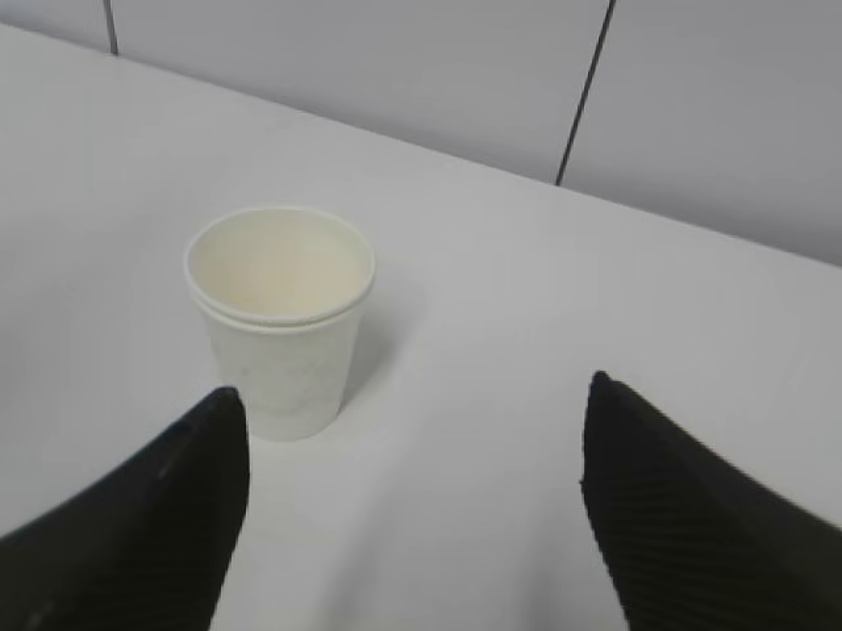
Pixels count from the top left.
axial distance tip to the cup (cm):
16.7
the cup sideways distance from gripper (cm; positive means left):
5.9
